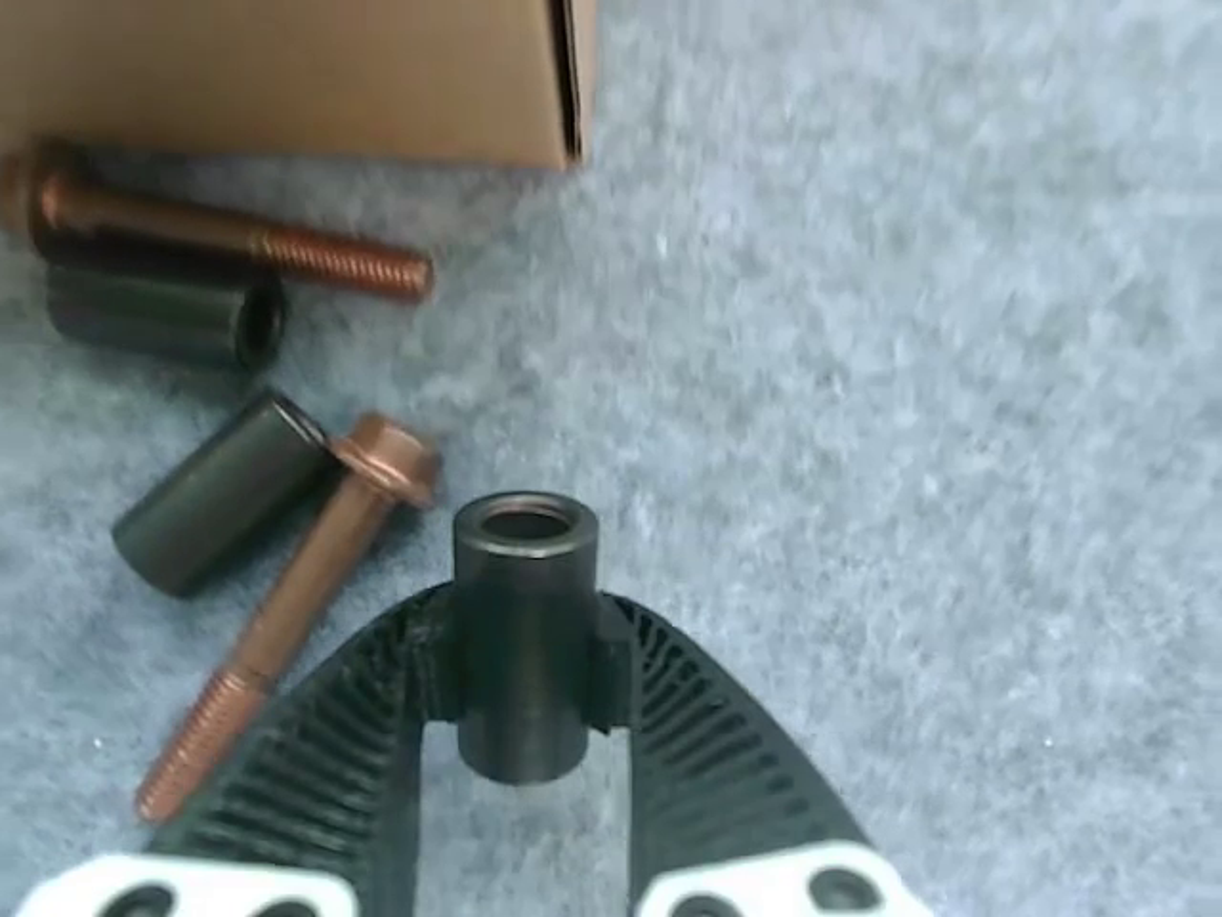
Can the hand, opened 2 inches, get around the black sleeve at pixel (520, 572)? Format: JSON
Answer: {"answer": true}
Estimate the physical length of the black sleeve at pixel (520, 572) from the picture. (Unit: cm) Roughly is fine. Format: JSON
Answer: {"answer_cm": 4}
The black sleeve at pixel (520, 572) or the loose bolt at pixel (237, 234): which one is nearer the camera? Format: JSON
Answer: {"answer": "black sleeve"}
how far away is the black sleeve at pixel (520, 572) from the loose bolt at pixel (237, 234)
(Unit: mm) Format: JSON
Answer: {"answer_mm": 89}
